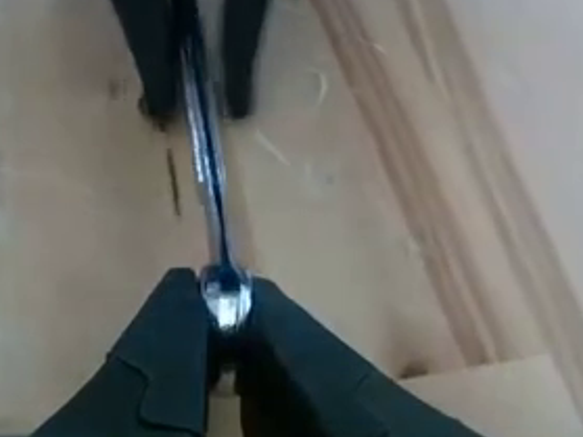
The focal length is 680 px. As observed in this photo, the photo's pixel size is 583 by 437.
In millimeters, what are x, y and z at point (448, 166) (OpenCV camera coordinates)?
(29, -10, 139)

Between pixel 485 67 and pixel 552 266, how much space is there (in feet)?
0.150

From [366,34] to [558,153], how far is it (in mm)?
46

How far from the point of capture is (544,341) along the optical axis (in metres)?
0.123

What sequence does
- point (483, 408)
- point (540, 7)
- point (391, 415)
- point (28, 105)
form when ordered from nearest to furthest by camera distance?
point (391, 415) → point (483, 408) → point (28, 105) → point (540, 7)

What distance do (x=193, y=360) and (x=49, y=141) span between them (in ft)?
0.256

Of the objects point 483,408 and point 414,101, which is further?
point 414,101

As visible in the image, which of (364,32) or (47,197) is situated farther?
(364,32)

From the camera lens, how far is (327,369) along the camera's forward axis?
0.076m

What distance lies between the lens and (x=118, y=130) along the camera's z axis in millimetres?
137

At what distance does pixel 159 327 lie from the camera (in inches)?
3.26

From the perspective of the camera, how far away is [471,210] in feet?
0.441

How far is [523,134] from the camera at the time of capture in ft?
0.472

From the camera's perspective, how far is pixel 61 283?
0.392 feet

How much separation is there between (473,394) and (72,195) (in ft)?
0.261

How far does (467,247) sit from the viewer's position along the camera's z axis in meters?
0.131

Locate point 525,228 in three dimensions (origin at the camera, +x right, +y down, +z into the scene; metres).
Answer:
(0.042, 0.002, 0.133)

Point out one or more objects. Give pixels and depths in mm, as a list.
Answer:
- slim silver wrench (199, 172): 131 mm
